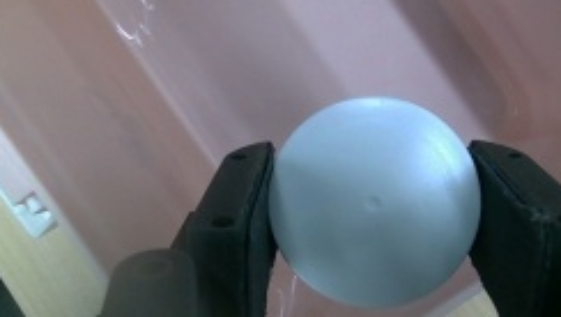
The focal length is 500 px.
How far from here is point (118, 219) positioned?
17.1 cm

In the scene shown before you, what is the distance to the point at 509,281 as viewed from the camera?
0.257ft

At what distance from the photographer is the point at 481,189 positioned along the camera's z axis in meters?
0.090

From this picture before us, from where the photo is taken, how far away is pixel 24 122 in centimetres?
15.7

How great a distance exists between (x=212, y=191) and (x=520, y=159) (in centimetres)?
5.6

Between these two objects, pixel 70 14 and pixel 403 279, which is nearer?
pixel 403 279

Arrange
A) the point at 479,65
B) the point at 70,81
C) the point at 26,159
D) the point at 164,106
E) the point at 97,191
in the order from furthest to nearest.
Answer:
the point at 164,106 → the point at 479,65 → the point at 70,81 → the point at 97,191 → the point at 26,159

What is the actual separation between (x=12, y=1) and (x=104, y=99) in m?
0.049

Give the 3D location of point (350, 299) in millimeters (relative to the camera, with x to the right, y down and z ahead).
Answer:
(13, 26, 90)

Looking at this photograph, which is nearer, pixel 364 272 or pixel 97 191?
pixel 364 272

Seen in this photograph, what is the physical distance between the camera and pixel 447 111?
245mm

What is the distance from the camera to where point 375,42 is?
0.808 ft

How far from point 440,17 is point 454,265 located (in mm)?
181

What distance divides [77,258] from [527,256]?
0.269m

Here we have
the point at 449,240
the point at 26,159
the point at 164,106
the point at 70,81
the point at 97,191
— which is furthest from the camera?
the point at 164,106

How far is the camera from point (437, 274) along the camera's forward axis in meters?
0.087

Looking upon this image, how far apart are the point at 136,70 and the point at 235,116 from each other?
57 mm

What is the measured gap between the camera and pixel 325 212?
8.9 centimetres

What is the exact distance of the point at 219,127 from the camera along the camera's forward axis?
265mm

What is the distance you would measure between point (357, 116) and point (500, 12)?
18.0 cm

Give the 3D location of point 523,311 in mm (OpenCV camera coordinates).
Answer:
(37, 23, 74)

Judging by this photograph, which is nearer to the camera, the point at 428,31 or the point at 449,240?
the point at 449,240

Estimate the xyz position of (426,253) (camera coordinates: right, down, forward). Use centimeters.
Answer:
(2.6, 1.7, 8.6)
